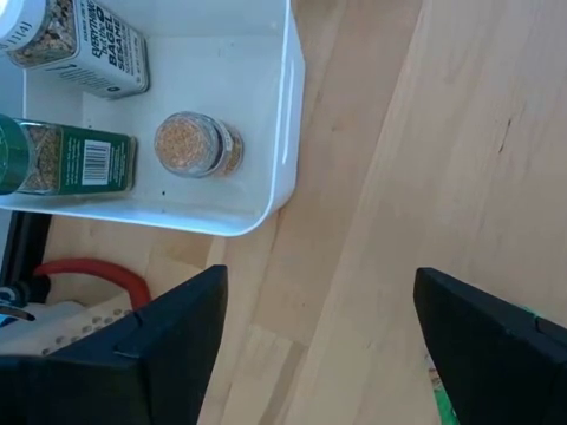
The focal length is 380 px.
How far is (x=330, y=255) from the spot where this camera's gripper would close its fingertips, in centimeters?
16.1

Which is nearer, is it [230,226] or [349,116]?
[230,226]

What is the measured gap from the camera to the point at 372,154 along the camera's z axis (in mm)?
258

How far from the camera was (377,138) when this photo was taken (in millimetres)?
257

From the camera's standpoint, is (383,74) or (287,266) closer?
(383,74)

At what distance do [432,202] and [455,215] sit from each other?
0.054 feet

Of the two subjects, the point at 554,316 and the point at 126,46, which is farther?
the point at 126,46

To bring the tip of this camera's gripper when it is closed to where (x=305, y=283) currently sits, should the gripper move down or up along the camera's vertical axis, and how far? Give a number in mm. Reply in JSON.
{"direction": "down", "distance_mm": 31}

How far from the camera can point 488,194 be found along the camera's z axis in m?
0.242

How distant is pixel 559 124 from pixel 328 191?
0.147 m

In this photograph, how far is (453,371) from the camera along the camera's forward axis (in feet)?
0.279

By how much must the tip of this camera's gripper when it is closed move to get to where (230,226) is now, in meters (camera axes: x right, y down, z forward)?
(-0.041, -0.012, 0.115)

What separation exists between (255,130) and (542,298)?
21.8 cm

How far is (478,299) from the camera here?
0.269ft

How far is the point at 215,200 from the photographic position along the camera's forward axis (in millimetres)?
284

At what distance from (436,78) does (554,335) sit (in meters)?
0.217

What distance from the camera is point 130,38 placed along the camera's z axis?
0.873 ft

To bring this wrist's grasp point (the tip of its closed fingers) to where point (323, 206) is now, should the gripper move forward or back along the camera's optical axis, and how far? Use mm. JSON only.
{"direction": "forward", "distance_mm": 159}

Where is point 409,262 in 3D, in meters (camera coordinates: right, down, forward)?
(0.085, 0.034, 0.256)

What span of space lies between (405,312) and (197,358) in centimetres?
20.6

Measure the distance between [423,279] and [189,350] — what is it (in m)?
0.061

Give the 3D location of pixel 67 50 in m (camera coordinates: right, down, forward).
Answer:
(-0.122, -0.092, 0.215)

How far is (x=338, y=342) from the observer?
270 millimetres

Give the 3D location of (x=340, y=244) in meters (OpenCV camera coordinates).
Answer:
(0.040, 0.023, 0.266)

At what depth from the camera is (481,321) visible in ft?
0.243
